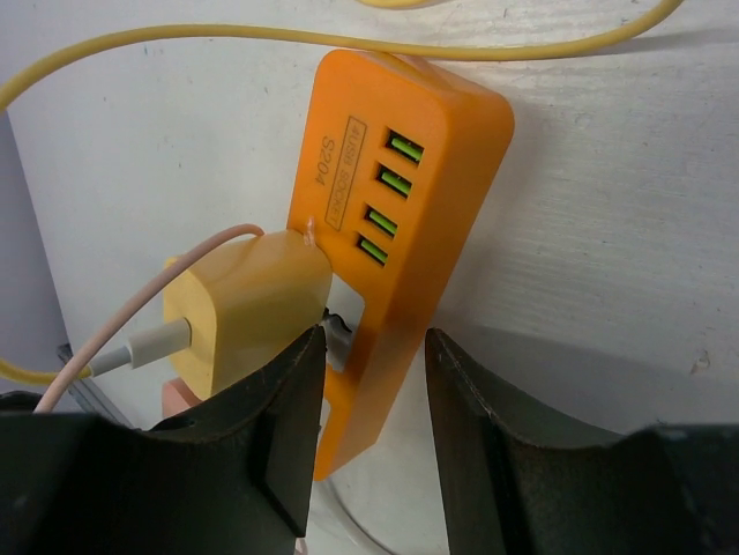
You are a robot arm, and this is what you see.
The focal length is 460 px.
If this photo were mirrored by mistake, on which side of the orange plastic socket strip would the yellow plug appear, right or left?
Right.
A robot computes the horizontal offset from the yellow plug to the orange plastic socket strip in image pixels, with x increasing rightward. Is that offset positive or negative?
Positive.
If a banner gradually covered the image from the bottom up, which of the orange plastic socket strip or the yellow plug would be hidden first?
The yellow plug.
